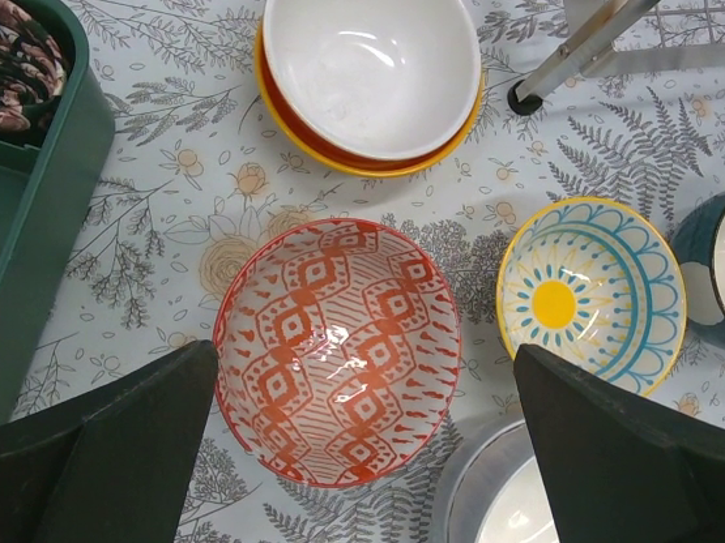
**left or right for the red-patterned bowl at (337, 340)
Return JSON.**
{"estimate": "left"}

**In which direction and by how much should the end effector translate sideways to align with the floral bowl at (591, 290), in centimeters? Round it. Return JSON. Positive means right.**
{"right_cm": 15}

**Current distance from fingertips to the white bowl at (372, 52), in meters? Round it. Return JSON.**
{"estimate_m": 0.22}

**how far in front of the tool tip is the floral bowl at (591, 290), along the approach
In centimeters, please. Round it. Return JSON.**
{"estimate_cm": 13}

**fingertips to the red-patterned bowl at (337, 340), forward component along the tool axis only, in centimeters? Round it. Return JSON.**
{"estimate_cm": 7}

